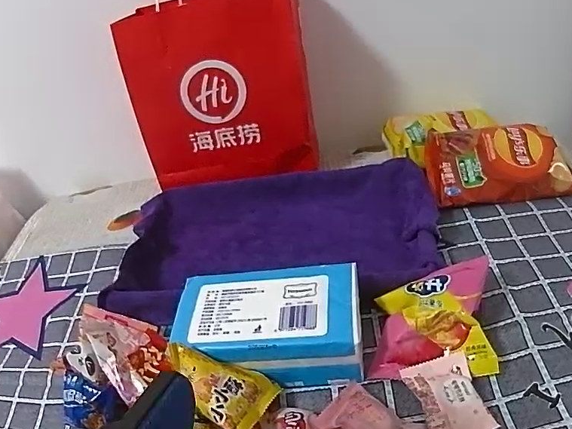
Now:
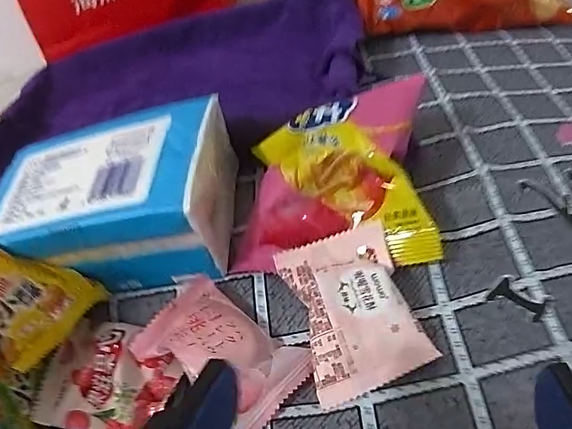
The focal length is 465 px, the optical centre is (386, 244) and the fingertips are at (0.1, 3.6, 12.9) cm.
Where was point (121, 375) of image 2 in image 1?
out of view
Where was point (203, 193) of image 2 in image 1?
[358, 330]
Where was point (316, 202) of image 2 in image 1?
[425, 338]
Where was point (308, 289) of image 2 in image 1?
[425, 390]
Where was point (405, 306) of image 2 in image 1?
[479, 399]
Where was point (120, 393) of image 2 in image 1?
out of view
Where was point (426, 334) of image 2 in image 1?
[491, 415]
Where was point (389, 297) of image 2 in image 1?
[471, 394]
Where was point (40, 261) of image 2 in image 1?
[233, 364]
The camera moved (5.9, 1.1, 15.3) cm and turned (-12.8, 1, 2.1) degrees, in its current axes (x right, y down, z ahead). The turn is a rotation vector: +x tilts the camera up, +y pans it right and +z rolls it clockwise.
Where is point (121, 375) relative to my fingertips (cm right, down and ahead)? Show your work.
Same point in image 1: out of view, so can't triangulate
Depth ≈ 17.4 cm
Right of the camera ≈ -11.6 cm
Down from the camera ≈ 5.7 cm
Offset = (right, down, depth) - fingertips = (-11.6, 5.7, 17.4) - (0.1, 3.6, 12.9) = (-11.7, 2.1, 4.5) cm
Between the fingers? no
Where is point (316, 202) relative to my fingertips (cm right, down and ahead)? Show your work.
Same point in image 1: (425, 338)
Lens distortion: small
Corrected for the turn = (425, 338) rotated by (12.8, -1, -2.1) degrees = (418, 232)
Parallax in x = 418 - 316 = 102 px
Pixels from centre = 418 - 386 = 32 px
Depth = (focal length · move right - pixels from centre · move ahead) / parallax = (465 · 5.9 - 32 · 15.3) / 102 = (2743.5 - 489.6) / 102 = 2253.9 / 102 = 22.1 cm
Right of the camera = (x - centre x) · depth / focal length = (316 - 386) · 22.1 / 465 = -3.3 cm
Down from the camera = (y - centre y) · depth / focal length = (202 - 244) · 22.1 / 465 = -2.0 cm
Offset = (right, down, depth) - fingertips = (-3.3, -2.0, 22.1) - (0.1, 3.6, 12.9) = (-3.4, -5.6, 9.2) cm
Between the fingers? no
